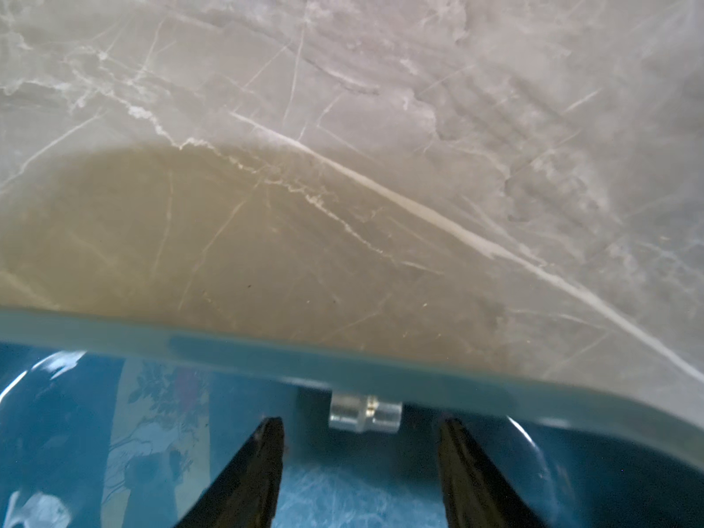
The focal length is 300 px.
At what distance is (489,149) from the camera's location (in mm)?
117

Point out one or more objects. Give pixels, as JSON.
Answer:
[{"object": "socket", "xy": [365, 412]}]

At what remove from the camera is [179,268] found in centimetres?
12.3

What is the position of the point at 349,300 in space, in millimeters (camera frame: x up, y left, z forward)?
(-13, 1, 116)

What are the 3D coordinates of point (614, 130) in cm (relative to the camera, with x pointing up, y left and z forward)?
(4.8, -10.1, 11.5)

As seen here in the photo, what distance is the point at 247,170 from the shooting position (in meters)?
0.12

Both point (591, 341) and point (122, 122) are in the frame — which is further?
point (122, 122)

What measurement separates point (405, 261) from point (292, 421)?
7.1 centimetres

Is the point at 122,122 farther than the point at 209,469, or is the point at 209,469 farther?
the point at 122,122

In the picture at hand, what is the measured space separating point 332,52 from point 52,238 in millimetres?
143

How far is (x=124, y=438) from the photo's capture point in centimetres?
11.3

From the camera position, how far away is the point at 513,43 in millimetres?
121

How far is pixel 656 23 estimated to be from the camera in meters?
0.12

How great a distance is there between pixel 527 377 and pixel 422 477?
1.99 inches

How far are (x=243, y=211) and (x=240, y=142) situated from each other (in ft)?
0.09

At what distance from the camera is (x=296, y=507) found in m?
0.11

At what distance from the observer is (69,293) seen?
126mm
